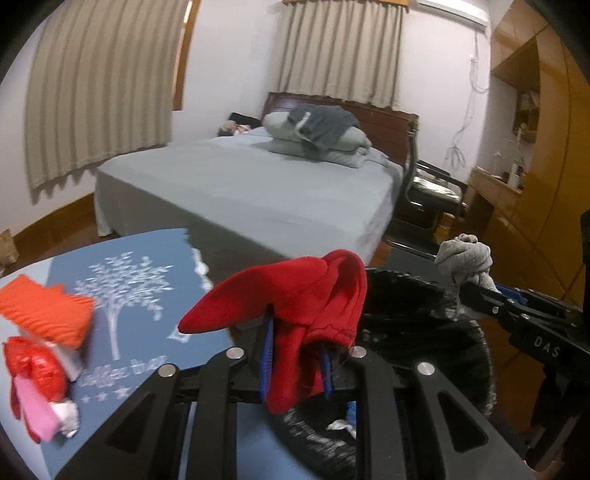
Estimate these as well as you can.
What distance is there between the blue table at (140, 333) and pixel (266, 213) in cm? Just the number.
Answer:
47.8
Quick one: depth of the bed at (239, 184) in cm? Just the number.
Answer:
82.5
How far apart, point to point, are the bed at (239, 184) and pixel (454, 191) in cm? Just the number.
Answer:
154.5
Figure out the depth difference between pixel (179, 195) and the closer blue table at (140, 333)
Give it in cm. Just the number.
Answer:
49.9
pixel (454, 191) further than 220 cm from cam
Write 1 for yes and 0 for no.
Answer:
0
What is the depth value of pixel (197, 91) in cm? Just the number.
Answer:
191.0
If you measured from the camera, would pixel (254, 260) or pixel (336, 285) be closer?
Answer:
pixel (336, 285)
